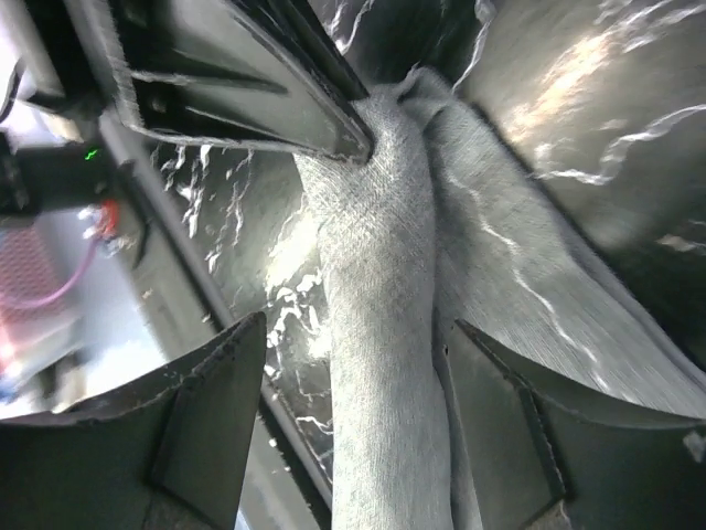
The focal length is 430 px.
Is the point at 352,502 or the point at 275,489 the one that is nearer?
the point at 352,502

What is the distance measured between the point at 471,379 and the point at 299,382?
179 millimetres

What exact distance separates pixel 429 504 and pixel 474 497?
28 millimetres

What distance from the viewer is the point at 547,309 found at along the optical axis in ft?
0.50

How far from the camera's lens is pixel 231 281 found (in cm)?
30.9

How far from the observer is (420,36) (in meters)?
0.16

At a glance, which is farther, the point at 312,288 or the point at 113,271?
the point at 113,271

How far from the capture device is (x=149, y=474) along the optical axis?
6.7 cm

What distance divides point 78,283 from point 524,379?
0.71 m

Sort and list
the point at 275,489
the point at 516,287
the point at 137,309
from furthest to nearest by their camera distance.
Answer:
the point at 137,309, the point at 275,489, the point at 516,287

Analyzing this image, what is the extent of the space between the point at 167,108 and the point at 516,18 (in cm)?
11.9

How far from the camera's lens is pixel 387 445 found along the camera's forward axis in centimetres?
16.8

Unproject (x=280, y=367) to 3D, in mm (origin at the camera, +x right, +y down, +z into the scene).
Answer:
(-51, 65, 289)

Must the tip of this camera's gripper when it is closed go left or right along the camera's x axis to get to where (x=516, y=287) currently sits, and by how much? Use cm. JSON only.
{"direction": "right", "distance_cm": 6.0}

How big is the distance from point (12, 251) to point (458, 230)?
743 millimetres

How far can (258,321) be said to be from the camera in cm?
13.6

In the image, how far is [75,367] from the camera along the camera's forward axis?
780 millimetres

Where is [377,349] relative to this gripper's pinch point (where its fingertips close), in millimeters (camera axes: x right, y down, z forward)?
(9, 11, 15)

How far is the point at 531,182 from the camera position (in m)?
0.15

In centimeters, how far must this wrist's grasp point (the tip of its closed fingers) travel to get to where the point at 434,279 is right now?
5.1

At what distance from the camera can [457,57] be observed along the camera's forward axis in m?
0.15

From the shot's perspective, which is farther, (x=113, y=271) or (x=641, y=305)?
(x=113, y=271)

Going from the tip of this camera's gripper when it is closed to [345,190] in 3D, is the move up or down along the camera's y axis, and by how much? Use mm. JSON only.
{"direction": "up", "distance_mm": 48}

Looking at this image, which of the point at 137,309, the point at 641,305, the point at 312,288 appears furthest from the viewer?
the point at 137,309

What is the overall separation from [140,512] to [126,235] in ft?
1.34

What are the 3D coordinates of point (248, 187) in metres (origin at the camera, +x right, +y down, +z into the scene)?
(-0.067, -0.051, 0.266)

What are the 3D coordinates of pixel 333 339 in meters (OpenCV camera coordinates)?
(-0.010, 0.029, 0.178)
